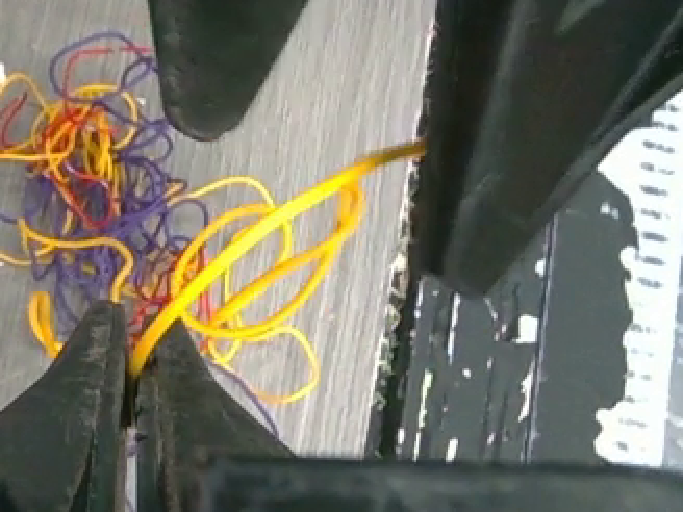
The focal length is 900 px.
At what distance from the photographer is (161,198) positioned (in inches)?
15.18

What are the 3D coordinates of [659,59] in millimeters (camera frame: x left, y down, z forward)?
(-37, -24, 118)

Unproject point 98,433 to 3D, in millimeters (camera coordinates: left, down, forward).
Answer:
(24, 18, 88)

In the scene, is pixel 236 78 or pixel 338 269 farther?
pixel 338 269

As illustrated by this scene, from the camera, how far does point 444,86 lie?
101mm

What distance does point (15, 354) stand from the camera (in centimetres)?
36.2

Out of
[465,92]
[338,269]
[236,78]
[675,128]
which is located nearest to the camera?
[465,92]

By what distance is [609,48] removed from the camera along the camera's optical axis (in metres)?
0.109

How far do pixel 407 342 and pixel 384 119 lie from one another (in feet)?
0.336

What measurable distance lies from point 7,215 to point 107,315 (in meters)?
0.257

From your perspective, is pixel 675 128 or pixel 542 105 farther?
pixel 675 128

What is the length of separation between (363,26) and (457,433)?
19.1 centimetres

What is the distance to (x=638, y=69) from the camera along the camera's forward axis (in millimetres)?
117

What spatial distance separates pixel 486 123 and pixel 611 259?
37.5 cm

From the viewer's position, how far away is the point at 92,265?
1.218 feet

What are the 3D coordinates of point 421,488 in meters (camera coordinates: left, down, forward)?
(-0.003, 0.009, 0.036)

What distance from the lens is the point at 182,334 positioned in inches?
4.98

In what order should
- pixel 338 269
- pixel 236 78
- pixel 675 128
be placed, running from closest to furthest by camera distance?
pixel 236 78, pixel 338 269, pixel 675 128

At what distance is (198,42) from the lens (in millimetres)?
134

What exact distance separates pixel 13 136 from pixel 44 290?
0.225ft

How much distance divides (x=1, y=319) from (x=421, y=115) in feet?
0.719

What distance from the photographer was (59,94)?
376 mm

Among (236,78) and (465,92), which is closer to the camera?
(465,92)
